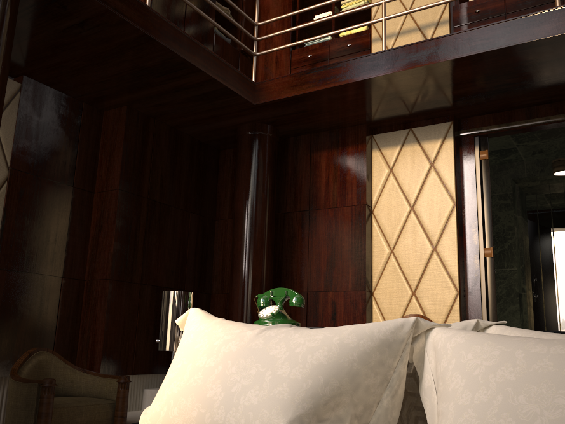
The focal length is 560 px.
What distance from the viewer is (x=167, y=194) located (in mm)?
4208

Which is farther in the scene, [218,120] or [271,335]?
[218,120]

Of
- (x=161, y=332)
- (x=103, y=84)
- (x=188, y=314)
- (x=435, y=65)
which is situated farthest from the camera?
(x=103, y=84)

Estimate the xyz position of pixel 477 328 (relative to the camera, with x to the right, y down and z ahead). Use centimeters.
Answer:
(44, 26, 126)

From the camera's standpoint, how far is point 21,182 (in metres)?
3.46

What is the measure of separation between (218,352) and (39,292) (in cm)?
292

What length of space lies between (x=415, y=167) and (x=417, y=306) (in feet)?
3.17

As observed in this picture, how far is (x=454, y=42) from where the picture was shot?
320 cm

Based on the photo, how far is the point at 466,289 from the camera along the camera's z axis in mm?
3723

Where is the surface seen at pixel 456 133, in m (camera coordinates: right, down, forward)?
(1.22, -0.55, 3.94)

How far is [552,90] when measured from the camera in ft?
11.5

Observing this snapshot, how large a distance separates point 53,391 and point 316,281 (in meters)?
2.00

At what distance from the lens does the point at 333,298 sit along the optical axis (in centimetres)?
397

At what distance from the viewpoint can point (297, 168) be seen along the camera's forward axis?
14.3ft

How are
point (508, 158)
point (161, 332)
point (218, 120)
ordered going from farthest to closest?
1. point (508, 158)
2. point (218, 120)
3. point (161, 332)

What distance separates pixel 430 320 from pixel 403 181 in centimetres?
99

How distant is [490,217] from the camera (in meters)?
3.79

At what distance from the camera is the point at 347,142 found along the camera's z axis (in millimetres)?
4179

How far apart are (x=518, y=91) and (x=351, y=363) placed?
3.18 m

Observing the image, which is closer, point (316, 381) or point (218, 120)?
point (316, 381)

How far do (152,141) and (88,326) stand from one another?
1.38m

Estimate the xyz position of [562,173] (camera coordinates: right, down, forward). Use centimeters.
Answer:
(217, -30, 437)

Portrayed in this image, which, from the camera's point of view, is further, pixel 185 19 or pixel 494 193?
pixel 494 193
